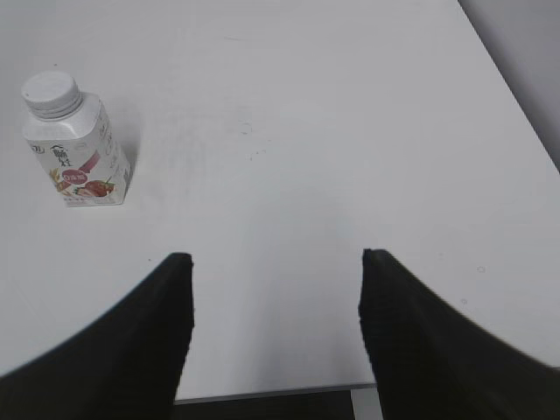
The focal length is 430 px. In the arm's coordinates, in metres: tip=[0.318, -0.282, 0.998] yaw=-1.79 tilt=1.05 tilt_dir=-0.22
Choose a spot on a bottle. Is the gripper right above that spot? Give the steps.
Bottle: pixel (77, 153)
Where the gripper would land: below the image
Offset right in the image ≈ -0.163 m
Offset up in the image ≈ 0.192 m
Image right, in the arm's axes = (cos(yaw), sin(yaw)) = (cos(-1.79), sin(-1.79)) = (-0.217, -0.976)
Image up, in the arm's axes = (-sin(yaw), cos(yaw)) = (0.976, -0.217)
Move = offset right · image right + offset up · image up = -0.163 · (-0.217, -0.976) + 0.192 · (0.976, -0.217) = (0.223, 0.117) m
New position = tip + move = (0.318, -0.282) + (0.223, 0.117) = (0.541, -0.165) m
Distance to move = √(0.223² + 0.117²) = 0.252 m
Lined up (within 0.02 m)? 0.252 ≥ 0.02, so no
